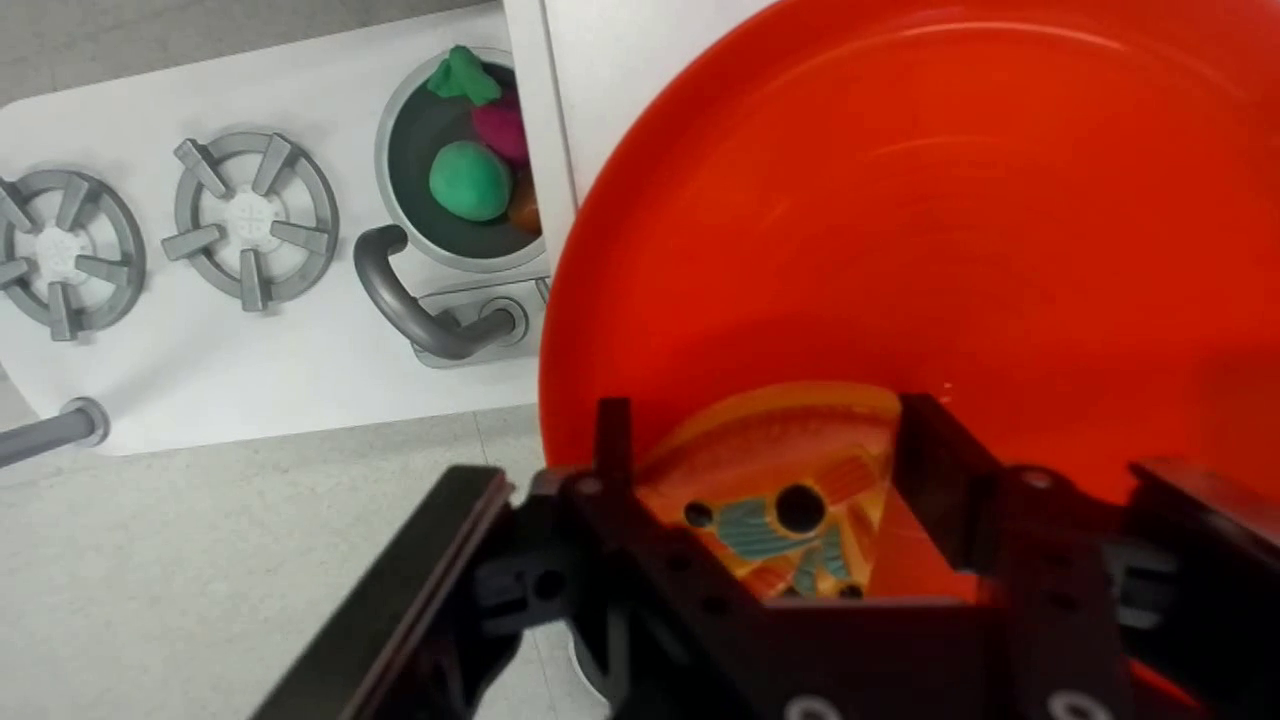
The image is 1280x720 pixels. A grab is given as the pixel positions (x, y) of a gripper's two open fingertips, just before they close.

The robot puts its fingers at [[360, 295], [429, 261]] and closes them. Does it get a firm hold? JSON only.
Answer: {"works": true}

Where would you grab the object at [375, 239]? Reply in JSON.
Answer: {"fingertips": [[380, 327], [451, 277]]}

